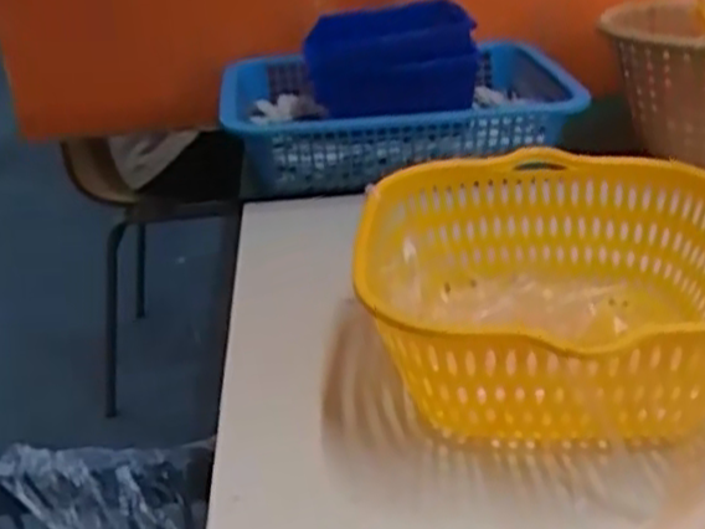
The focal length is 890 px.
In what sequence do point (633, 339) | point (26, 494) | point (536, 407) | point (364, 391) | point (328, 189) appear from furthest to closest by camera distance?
point (26, 494) > point (328, 189) > point (364, 391) > point (536, 407) > point (633, 339)

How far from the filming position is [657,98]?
2.298ft

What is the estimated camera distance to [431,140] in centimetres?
70.6

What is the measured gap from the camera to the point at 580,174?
1.724ft

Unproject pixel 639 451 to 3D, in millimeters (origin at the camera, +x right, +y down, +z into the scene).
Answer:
(132, 86, 404)

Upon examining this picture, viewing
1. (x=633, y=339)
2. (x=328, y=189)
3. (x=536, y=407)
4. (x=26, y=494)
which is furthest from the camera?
(x=26, y=494)

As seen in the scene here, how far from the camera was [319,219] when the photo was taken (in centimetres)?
70.0

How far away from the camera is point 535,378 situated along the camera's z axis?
1.216 ft

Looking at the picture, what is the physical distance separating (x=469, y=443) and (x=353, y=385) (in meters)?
0.077

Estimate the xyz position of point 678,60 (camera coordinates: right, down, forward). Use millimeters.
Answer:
(244, -153, 657)

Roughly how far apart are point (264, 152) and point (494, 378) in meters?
0.396

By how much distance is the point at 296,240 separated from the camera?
679 mm

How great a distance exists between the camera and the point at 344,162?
0.705 metres

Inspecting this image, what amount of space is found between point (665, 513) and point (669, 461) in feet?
0.139

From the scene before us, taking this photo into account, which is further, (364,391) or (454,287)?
(454,287)

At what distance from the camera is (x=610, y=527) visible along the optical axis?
358 millimetres

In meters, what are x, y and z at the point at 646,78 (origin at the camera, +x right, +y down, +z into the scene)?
(0.231, -0.146, 0.692)

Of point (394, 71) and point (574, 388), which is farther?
point (394, 71)

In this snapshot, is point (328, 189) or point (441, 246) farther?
point (328, 189)

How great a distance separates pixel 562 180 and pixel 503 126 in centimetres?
18.0

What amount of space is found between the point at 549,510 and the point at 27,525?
724 millimetres

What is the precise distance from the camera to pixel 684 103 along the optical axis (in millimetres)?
677

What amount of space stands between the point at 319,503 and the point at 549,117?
1.388 feet
